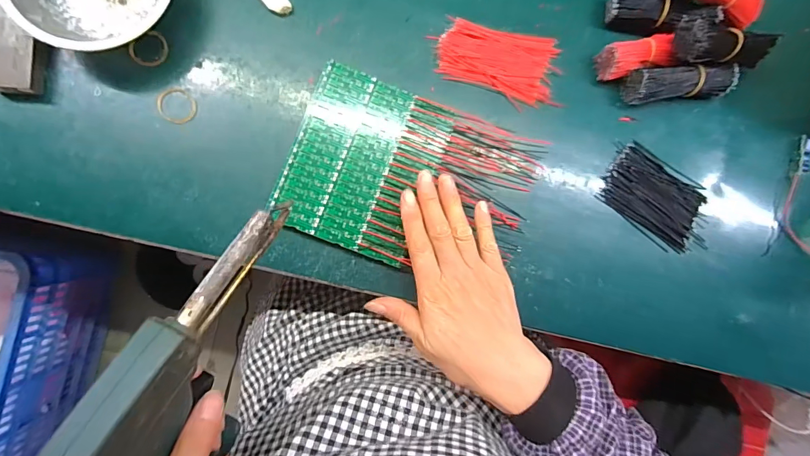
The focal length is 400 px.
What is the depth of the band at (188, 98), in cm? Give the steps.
Edge pixels: (156, 106), (197, 106)
Real size ≈ 3.6 cm
Size in the image = 197 − 156 = 41 px
Depth = focal length × real size / size in the image = 400 × 3.6 / 41 = 35.1 cm
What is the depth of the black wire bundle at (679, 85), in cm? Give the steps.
Edge pixels: (620, 89), (739, 76)
Real size ≈ 11.6 cm
Size in the image = √((739 − 620)² + (89 − 76)²) = 120 px
Depth = focal length × real size / size in the image = 400 × 11.6 / 120 = 38.7 cm
